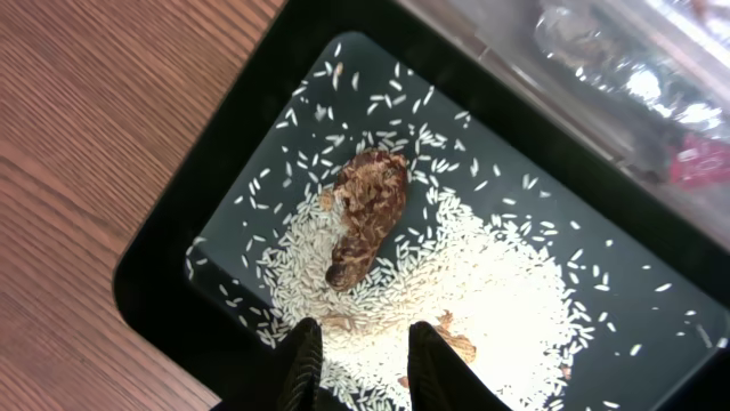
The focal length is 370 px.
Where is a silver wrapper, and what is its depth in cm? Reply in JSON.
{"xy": [578, 39], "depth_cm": 14.8}
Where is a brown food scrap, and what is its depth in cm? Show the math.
Pixel: (371, 178)
Edges: (362, 279), (374, 149)
Apparent size = sqrt((374 - 362)**2 + (279 - 149)**2) = 131 px
True size ~ 6.0 cm
Depth = focal length * true size / apparent size = 370 * 6.0 / 131 = 16.9 cm
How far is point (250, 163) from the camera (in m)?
0.195
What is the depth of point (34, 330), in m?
0.226
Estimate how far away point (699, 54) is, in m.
0.142
